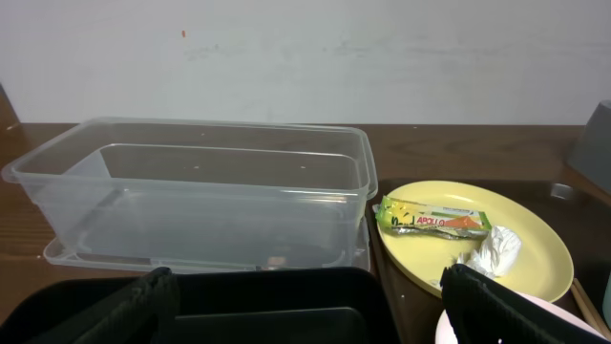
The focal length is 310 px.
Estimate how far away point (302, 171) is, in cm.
37.6
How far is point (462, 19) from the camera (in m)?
0.511
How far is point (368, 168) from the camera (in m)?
0.274
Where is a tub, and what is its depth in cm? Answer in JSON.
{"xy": [200, 191], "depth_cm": 25.3}
